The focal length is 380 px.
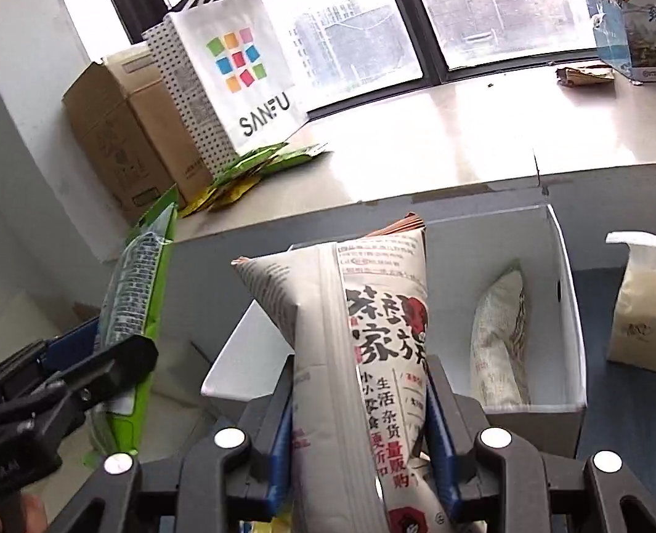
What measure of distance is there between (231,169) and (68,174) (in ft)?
1.598

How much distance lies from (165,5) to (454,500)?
4.317 feet

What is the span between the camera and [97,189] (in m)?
0.809

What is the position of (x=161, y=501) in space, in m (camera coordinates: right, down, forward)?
(-0.037, 0.050, 0.065)

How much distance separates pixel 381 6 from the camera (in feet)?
2.452

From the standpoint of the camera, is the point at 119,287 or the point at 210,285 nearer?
the point at 119,287

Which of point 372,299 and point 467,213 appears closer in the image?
point 372,299

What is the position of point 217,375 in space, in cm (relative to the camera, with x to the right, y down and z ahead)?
(-10.0, 9.7, 32.0)

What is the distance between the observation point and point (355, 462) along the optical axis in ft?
0.240

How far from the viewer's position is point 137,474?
0.215ft

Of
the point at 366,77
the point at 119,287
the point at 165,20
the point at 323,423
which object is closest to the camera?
the point at 323,423

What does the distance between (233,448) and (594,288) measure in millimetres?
414

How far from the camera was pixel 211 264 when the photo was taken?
2.053ft

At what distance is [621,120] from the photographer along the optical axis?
34.7 centimetres

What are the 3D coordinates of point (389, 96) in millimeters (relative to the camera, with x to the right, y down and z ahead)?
(145, -418, 858)

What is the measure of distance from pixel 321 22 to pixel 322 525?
1021 mm

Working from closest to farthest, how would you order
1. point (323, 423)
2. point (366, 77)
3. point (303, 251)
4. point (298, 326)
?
point (323, 423)
point (298, 326)
point (303, 251)
point (366, 77)

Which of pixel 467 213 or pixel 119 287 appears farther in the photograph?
pixel 467 213

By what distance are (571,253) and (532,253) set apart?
0.086 m

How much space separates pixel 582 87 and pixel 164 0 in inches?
45.45

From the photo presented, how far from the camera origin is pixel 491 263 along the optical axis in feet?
1.156

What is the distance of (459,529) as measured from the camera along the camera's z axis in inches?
2.61

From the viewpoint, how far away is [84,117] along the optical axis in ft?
2.293
